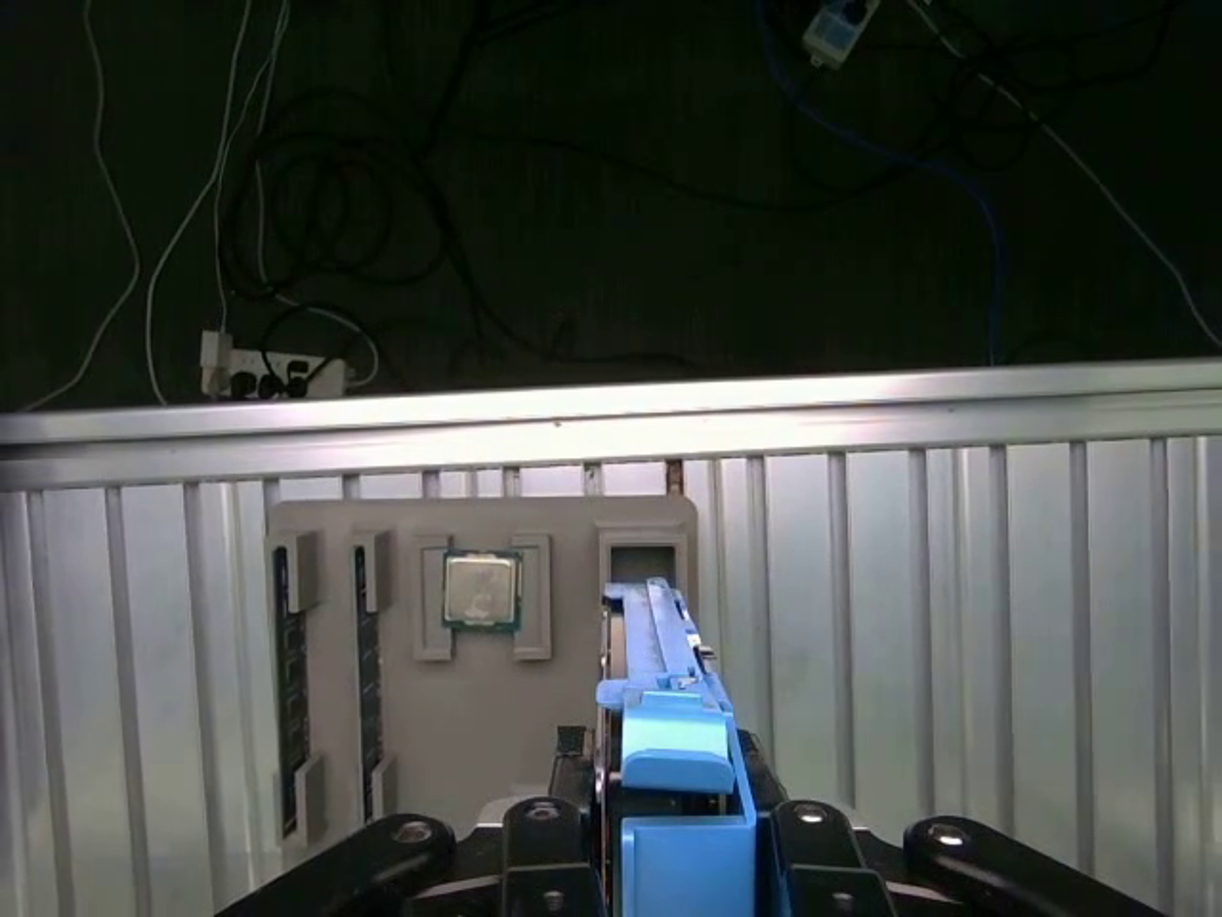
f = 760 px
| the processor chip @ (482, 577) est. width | 3.4 cm |
